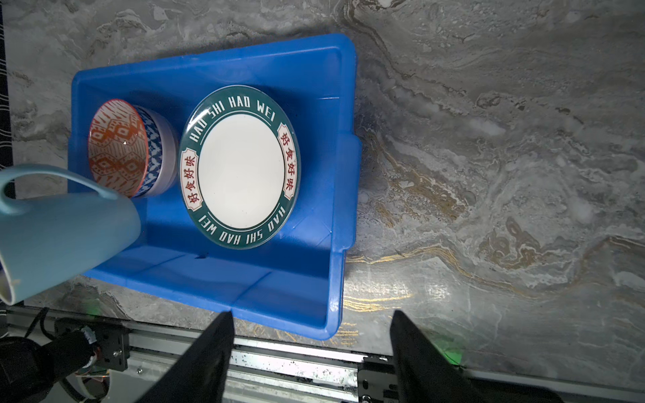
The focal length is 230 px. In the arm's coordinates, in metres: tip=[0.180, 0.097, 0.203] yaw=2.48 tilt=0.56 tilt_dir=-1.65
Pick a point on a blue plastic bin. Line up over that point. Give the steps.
Blue plastic bin: pixel (278, 283)
Spot straight below the gripper: (348, 258)
Offset right in the image ≈ -0.093 m
Offset up in the image ≈ -0.050 m
Image right, in the arm's axes = (cos(yaw), sin(yaw)) = (cos(2.48), sin(2.48)) = (-0.789, 0.614)
Image up, in the arm's axes = (-sin(yaw), cos(yaw)) = (-0.614, -0.789)
Move = offset right * image right + offset up * image up = -0.093 * (-0.789, 0.614) + (-0.050) * (-0.614, -0.789) = (0.104, -0.018) m
New position = tip + move = (0.180, 0.097) + (0.104, -0.018) = (0.284, 0.079) m
Distance to move = sqrt(0.104^2 + (-0.018)^2) = 0.106 m
Already lined up (within 0.02 m)? 0.106 >= 0.02, so no
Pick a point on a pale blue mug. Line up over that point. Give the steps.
Pale blue mug: pixel (61, 232)
Spot straight below the gripper: (348, 258)
Offset right in the image ≈ -0.251 m
Offset up in the image ≈ 0.018 m
Image right, in the arm's axes = (cos(yaw), sin(yaw)) = (cos(2.48), sin(2.48)) = (-0.789, 0.614)
Image up, in the arm's axes = (-sin(yaw), cos(yaw)) = (-0.614, -0.789)
Move = offset right * image right + offset up * image up = -0.251 * (-0.789, 0.614) + 0.018 * (-0.614, -0.789) = (0.187, -0.168) m
New position = tip + move = (0.180, 0.097) + (0.187, -0.168) = (0.367, -0.071) m
Distance to move = sqrt(0.187^2 + (-0.168)^2) = 0.251 m
Already lined up (within 0.02 m)? 0.251 >= 0.02, so no
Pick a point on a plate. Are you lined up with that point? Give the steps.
Plate: pixel (238, 146)
Spot straight below the gripper: (348, 258)
Offset right in the image ≈ -0.145 m
Offset up in the image ≈ 0.108 m
Image right, in the arm's axes = (cos(yaw), sin(yaw)) = (cos(2.48), sin(2.48)) = (-0.789, 0.614)
Image up, in the arm's axes = (-sin(yaw), cos(yaw)) = (-0.614, -0.789)
Move = offset right * image right + offset up * image up = -0.145 * (-0.789, 0.614) + 0.108 * (-0.614, -0.789) = (0.048, -0.174) m
New position = tip + move = (0.180, 0.097) + (0.048, -0.174) = (0.228, -0.077) m
Distance to move = sqrt(0.048^2 + (-0.174)^2) = 0.180 m
Lined up (within 0.02 m)? 0.180 >= 0.02, so no
